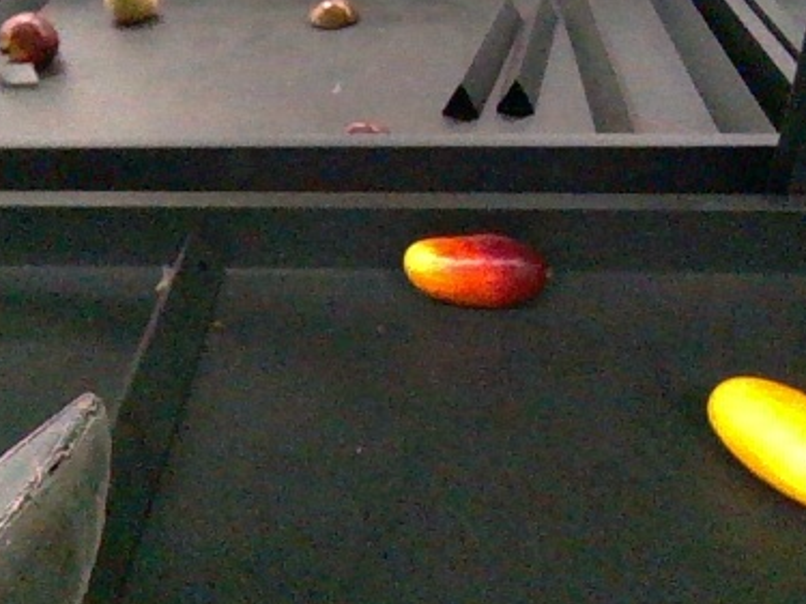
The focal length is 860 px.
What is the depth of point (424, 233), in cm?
78.7
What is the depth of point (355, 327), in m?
0.74
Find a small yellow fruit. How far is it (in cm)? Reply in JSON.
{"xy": [764, 418], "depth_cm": 58.4}
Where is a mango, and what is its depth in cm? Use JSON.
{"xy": [478, 271], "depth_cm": 74.2}
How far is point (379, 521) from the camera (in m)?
0.58
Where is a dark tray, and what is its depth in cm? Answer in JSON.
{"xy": [405, 519], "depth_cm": 58.1}
